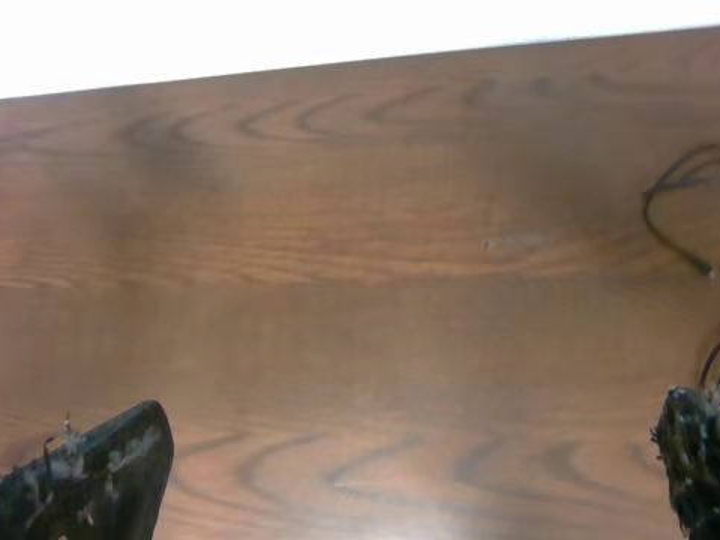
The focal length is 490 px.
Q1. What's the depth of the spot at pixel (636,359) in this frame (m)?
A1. 0.49 metres

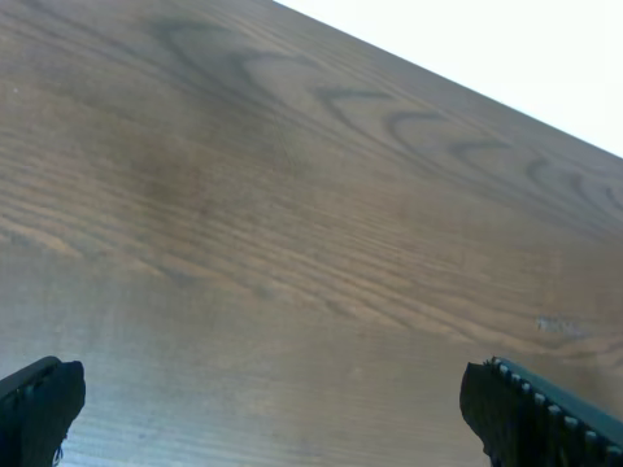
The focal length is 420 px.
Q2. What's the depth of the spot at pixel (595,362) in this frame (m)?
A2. 0.61 metres

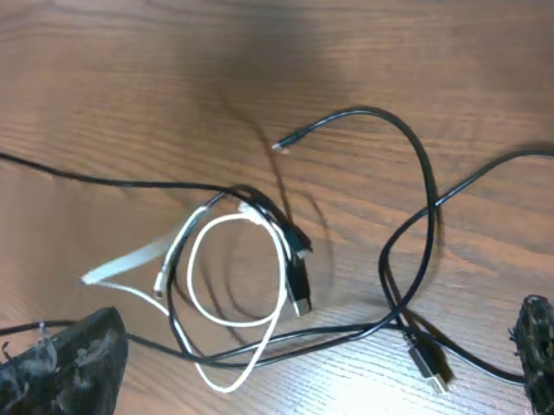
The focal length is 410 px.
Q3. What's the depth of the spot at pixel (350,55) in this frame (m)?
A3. 0.34 metres

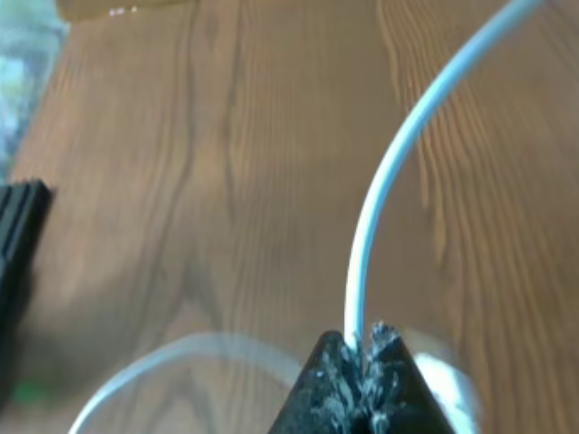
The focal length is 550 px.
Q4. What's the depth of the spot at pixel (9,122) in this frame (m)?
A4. 1.02 metres

